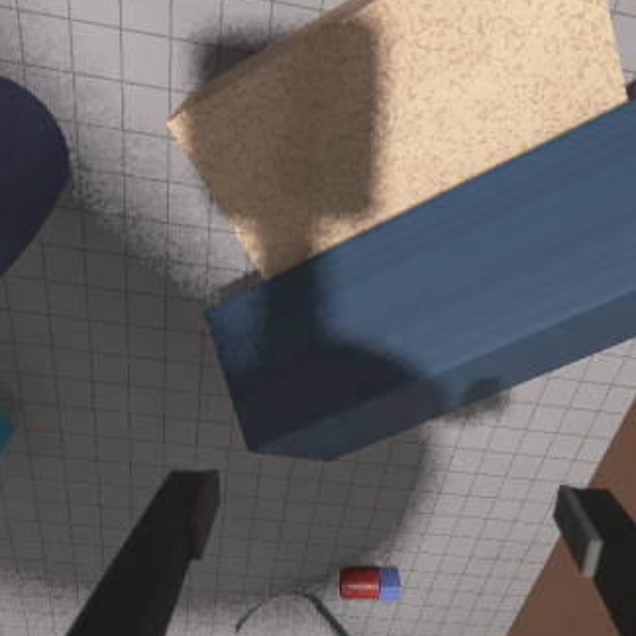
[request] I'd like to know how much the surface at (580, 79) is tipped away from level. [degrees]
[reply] 0
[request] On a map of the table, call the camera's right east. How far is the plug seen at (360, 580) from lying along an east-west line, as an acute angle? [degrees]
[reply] 3
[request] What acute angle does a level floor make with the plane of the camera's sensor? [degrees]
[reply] 29
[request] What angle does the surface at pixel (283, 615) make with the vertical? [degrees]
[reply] 0
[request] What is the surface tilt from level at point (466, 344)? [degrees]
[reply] 48
